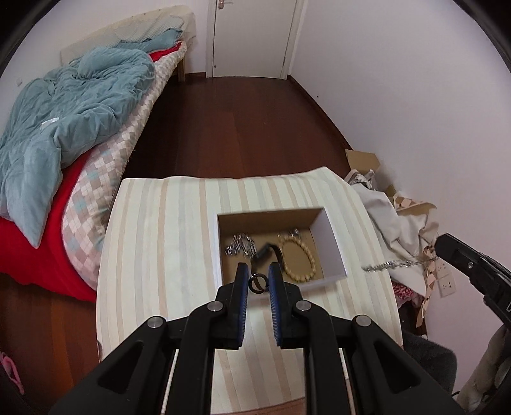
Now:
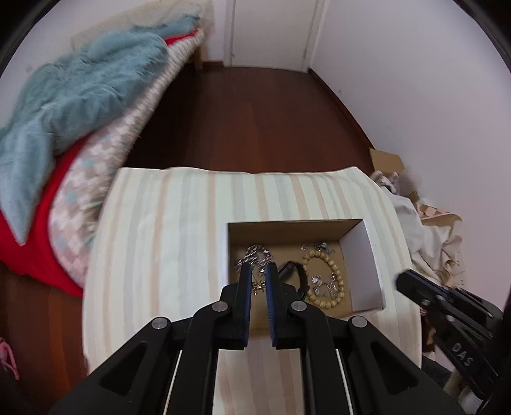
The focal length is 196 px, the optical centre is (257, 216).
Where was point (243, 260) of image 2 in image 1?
[232, 247]
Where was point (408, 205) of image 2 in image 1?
[383, 198]
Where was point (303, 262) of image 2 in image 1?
[279, 245]
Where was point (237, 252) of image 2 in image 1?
[226, 239]
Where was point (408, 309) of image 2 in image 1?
[380, 285]
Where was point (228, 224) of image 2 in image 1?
[218, 216]
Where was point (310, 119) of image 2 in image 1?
[290, 125]
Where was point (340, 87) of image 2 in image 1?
[318, 92]
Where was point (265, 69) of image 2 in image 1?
[245, 78]
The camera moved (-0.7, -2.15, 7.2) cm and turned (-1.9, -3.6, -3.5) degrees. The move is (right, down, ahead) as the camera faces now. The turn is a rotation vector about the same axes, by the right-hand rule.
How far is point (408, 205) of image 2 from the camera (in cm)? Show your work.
Match in image 1: (383, 198)
Lens distortion: too large to triangulate
Depth by eye ≈ 57.6 cm
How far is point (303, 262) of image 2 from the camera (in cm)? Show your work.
Match in image 1: (279, 245)
Lens distortion: small
Without the rotation = (279, 245) rotated by (1.9, 3.6, 3.5) degrees = (290, 240)
Shift in y = 240 - 262 = -22 px
Pixels from centre = 240 - 216 = 24 px
Depth = (focal length * move down - pixels from centre * move ahead) / shift = (196 * (-2.15) - 24 * 7.2) / (-22) = (-421.4 - 172.8) / (-22) = -594.2 / (-22) = 27.0 cm
